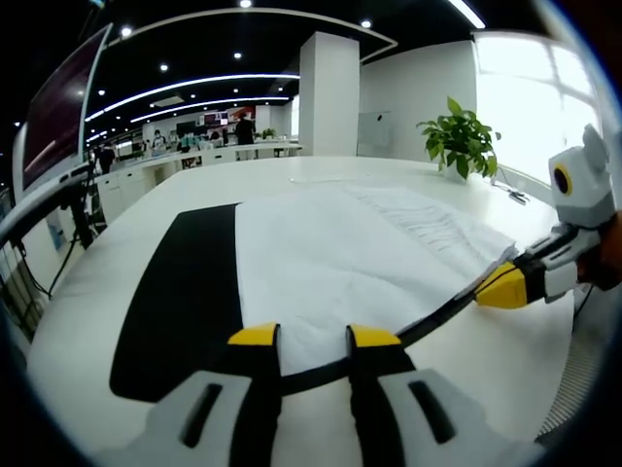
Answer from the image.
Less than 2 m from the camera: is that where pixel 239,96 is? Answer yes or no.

no

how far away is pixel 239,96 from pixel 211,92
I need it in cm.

Just about 95.7 cm.

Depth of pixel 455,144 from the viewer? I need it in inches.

24.9 in from the camera.

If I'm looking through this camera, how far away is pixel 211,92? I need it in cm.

It's 464.0 cm away.

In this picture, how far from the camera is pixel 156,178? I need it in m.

Around 2.096 m.

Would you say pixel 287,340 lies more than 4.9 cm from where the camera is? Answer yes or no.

yes

